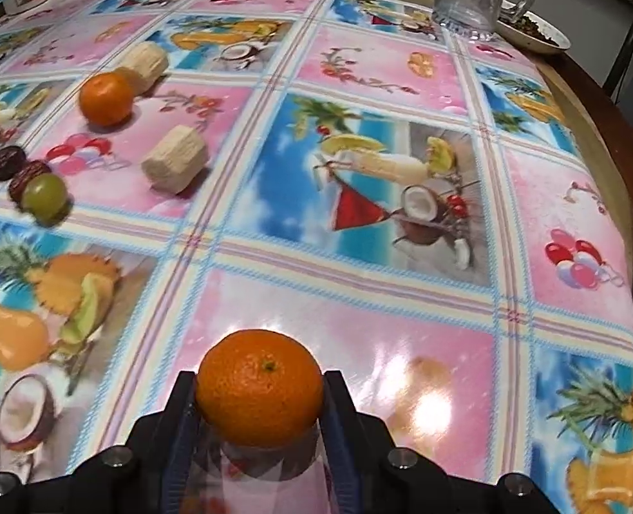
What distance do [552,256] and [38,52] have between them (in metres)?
0.473

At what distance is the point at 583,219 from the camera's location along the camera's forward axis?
0.213 metres

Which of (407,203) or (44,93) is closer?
(407,203)

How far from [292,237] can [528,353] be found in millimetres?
120

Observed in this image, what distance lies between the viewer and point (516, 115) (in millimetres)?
277

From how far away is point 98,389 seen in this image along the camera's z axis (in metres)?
0.127

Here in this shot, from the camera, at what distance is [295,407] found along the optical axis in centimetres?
9.8

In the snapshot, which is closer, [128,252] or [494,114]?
[128,252]

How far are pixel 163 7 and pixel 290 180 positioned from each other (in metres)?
0.324

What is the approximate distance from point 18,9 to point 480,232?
0.682 meters

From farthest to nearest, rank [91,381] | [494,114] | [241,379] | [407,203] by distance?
[494,114] > [407,203] > [91,381] > [241,379]

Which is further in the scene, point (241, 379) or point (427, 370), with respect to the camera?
point (427, 370)

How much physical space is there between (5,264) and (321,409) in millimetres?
168

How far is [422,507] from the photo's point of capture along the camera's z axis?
61mm

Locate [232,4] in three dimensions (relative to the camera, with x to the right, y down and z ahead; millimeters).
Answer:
(-80, -280, 365)

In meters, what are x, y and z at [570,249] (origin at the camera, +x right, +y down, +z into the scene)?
(0.149, -0.007, 0.196)

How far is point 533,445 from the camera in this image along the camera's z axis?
0.132 m

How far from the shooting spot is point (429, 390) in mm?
143

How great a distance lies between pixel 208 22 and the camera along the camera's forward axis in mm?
327

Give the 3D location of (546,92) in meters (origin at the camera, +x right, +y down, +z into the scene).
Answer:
(0.234, -0.165, 0.323)

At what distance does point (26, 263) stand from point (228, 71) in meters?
0.193

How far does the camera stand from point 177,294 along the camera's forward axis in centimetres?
15.5

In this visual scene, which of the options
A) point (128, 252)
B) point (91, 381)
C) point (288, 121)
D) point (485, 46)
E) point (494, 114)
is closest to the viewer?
point (91, 381)
